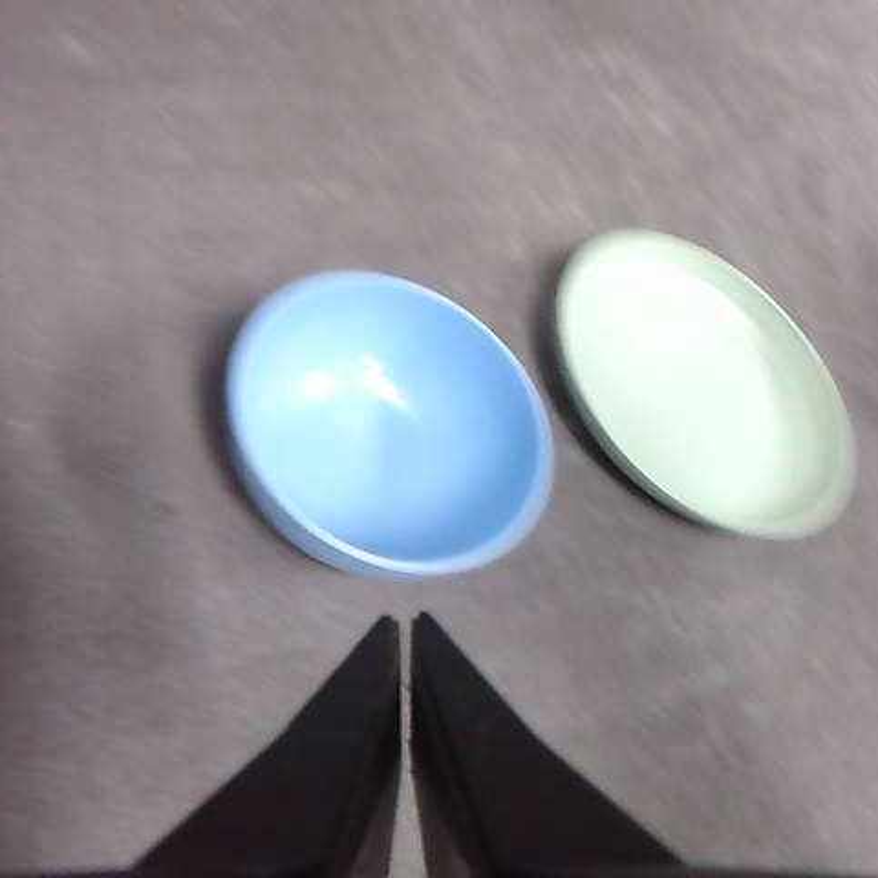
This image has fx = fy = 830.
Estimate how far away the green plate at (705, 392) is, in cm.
46.9
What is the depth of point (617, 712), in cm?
37.5
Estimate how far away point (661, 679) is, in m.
0.393
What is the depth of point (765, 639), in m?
0.433
